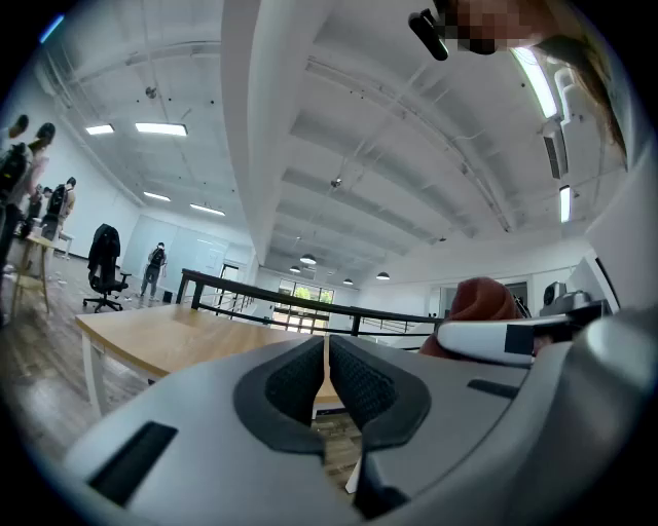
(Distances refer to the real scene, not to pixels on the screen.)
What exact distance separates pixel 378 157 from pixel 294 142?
67.96 inches

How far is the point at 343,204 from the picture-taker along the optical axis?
4.455 meters

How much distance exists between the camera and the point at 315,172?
3.493 m

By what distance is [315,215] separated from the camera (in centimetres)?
516.3

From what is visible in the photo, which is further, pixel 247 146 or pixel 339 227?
pixel 339 227

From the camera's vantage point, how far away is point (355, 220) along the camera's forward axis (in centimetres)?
514.8

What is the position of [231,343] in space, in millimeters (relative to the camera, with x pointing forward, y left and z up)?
(610, 447, -394)

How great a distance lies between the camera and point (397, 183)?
9.869 ft

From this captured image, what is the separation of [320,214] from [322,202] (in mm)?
643

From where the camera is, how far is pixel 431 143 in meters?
1.910

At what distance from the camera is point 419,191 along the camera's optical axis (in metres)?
3.191

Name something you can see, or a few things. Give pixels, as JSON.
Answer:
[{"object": "brown cloth", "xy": [483, 303]}]

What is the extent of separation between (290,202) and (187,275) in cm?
437.5

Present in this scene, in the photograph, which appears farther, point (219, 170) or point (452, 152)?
point (219, 170)

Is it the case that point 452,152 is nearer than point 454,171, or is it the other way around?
point 452,152

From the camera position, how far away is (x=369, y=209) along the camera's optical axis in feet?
14.344

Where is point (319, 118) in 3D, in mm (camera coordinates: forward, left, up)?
(2096, 139, 2392)

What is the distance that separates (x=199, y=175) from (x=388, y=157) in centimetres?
549.1
